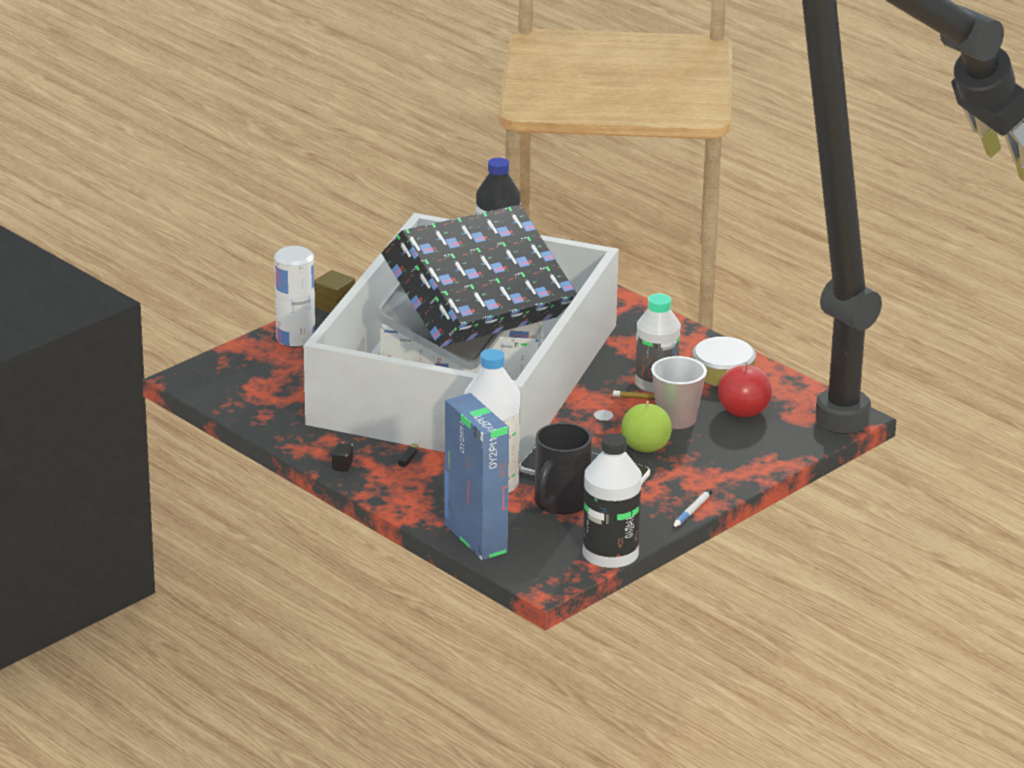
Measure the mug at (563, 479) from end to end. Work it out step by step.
Real size ≈ 11.6 cm
Endpoints: (563, 423), (563, 514)
Size in the image = 514 - 423 = 91 px
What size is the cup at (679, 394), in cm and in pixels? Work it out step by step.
Real size ≈ 9.6 cm
Endpoints: (679, 357), (679, 428)
Size in the image = 428 - 357 = 71 px
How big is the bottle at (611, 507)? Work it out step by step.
Real size ≈ 17.2 cm
Endpoints: (610, 567), (614, 433)
Size in the image = √((614 - 610)² + (567 - 433)²) = 134 px
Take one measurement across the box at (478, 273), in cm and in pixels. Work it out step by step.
Real size ≈ 16.4 cm
Endpoints: (464, 217), (493, 332)
Size in the image = √((493 - 464)² + (332 - 217)²) = 119 px
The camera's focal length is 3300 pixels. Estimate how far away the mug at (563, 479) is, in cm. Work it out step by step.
Distance from the camera = focal length × real size / size in the image = 3300 × 11.6 / 91 = 420.7 cm
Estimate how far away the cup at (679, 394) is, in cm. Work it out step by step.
Distance from the camera = focal length × real size / size in the image = 3300 × 9.6 / 71 = 446.2 cm
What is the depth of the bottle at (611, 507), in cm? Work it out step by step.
Distance from the camera = focal length × real size / size in the image = 3300 × 17.2 / 134 = 423.6 cm
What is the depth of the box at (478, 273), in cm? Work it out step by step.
Distance from the camera = focal length × real size / size in the image = 3300 × 16.4 / 119 = 454.8 cm
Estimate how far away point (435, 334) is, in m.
4.307
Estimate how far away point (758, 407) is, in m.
4.352
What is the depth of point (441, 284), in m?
4.296
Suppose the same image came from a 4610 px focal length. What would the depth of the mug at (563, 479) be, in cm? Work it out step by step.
Distance from the camera = focal length × real size / size in the image = 4610 × 11.6 / 91 = 587.6 cm
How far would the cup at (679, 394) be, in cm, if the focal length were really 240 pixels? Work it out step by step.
Distance from the camera = focal length × real size / size in the image = 240 × 9.6 / 71 = 32.5 cm
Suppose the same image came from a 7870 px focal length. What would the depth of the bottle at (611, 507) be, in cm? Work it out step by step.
Distance from the camera = focal length × real size / size in the image = 7870 × 17.2 / 134 = 1010.2 cm
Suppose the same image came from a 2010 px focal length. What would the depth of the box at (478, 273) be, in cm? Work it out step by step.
Distance from the camera = focal length × real size / size in the image = 2010 × 16.4 / 119 = 277.0 cm
